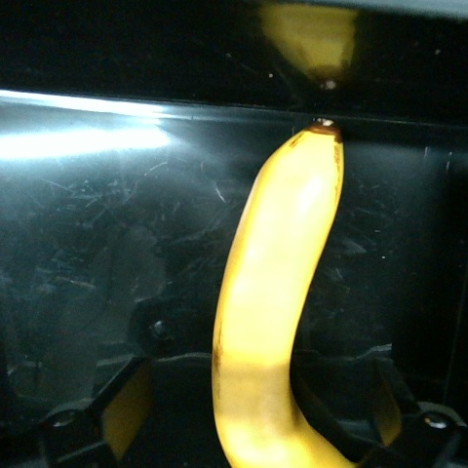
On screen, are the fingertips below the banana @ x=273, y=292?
Yes
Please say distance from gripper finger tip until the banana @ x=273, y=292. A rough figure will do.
Approx. 4 cm
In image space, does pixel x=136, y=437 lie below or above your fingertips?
Below
